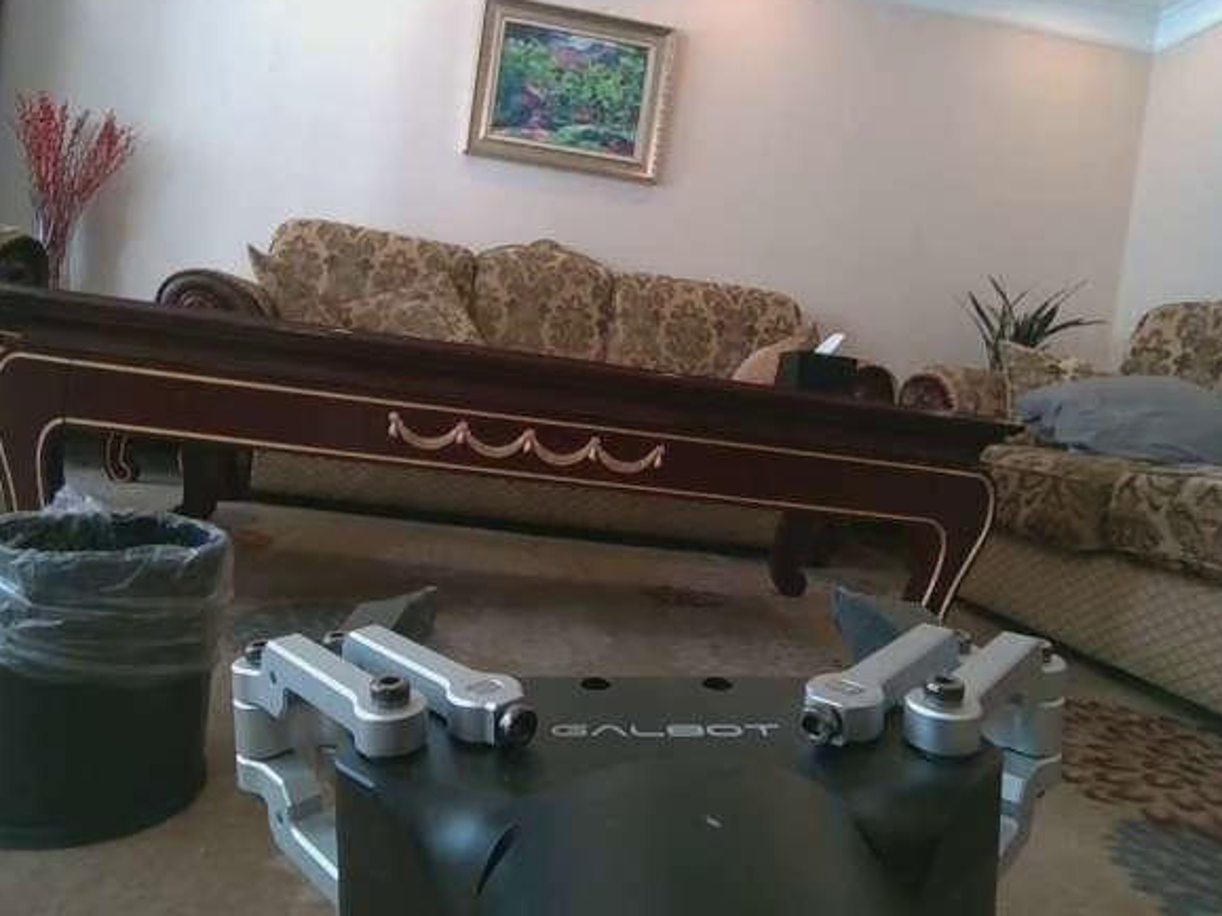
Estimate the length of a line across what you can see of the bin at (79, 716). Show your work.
Physical size ≈ 32.9 cm
Opposite edges: (67, 844), (100, 512)
Size in the image = √((100 - 67)² + (844 - 512)²) = 334 px
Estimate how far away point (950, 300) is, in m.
3.599
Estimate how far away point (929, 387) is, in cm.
241.4
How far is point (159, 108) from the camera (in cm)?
320.3
